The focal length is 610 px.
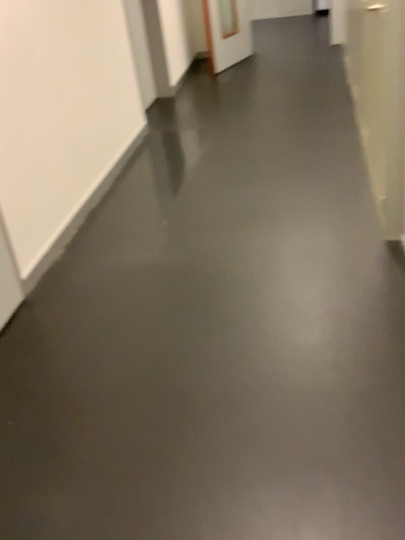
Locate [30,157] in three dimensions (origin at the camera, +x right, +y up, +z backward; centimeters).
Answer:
(-84, 55, -298)

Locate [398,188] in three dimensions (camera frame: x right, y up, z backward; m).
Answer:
(0.77, 0.32, -2.35)

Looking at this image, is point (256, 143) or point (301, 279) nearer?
point (301, 279)

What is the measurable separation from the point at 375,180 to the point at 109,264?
4.35 ft

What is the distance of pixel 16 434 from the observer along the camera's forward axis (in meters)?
2.00

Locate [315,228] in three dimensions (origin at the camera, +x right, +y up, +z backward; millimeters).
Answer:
(562, 207, -2973)

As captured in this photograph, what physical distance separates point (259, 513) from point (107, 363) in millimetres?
863

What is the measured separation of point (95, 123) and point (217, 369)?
2.31m

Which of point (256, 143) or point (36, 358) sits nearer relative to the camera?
point (36, 358)

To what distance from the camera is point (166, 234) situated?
314 centimetres

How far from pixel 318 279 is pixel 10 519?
57.8 inches

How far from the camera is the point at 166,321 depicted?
2.45m

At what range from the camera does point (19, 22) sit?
2861 millimetres

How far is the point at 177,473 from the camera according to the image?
1.77 meters

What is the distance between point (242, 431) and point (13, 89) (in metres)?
1.90

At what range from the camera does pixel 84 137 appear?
12.1 ft

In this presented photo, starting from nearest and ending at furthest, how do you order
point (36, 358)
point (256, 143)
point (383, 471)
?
point (383, 471), point (36, 358), point (256, 143)

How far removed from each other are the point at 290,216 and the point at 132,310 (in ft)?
3.41

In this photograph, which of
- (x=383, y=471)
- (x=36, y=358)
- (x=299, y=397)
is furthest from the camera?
(x=36, y=358)

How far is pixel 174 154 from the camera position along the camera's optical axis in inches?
163

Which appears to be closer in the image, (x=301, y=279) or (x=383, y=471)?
(x=383, y=471)

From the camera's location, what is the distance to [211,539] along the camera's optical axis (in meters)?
1.58

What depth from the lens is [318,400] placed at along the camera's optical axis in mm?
1946
